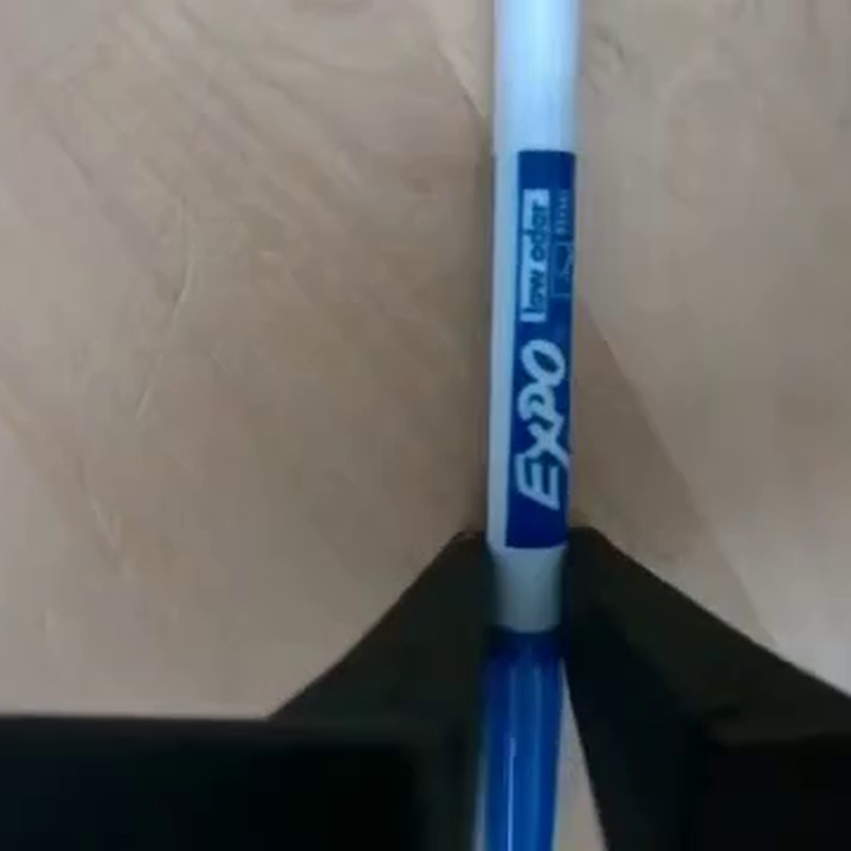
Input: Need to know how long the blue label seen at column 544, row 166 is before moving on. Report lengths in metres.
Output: 0.045 metres
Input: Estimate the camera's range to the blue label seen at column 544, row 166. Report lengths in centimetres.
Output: 8.4 centimetres
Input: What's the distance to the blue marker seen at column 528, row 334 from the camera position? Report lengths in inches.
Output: 3.4 inches
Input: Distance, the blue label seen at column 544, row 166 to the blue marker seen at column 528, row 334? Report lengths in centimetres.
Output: 1.8 centimetres
